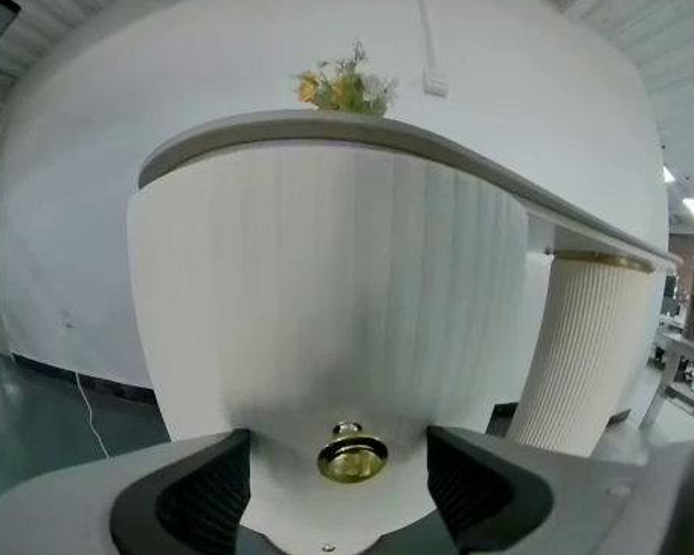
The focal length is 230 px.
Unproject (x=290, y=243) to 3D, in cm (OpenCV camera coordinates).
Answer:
(-1.8, -1.1, 7.2)

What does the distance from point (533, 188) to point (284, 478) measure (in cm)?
32.5

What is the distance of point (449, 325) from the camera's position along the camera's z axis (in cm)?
8.6

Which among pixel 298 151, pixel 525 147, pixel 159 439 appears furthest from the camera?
pixel 525 147

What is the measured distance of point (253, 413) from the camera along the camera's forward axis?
77 mm

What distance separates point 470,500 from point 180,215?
0.444 feet

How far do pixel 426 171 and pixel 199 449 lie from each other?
12.3cm

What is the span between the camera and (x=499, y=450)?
0.171ft

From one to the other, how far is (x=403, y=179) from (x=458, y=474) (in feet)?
0.336

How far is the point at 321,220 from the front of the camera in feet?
0.236

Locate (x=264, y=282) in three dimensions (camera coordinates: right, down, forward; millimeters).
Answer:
(-27, 1, 72)

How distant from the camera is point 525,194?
215 mm

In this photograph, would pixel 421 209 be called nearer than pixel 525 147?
Yes

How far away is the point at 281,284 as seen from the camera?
0.073 m

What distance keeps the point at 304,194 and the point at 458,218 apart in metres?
0.055

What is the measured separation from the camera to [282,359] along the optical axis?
7.6 centimetres

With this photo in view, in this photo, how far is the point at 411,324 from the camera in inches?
3.22

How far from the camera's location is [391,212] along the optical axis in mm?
75

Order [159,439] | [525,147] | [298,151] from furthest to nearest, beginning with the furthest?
[525,147], [159,439], [298,151]

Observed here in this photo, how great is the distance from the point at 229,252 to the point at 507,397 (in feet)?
3.861

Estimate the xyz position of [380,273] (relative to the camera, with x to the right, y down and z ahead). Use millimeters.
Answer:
(11, -1, 77)

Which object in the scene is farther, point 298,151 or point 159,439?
point 159,439
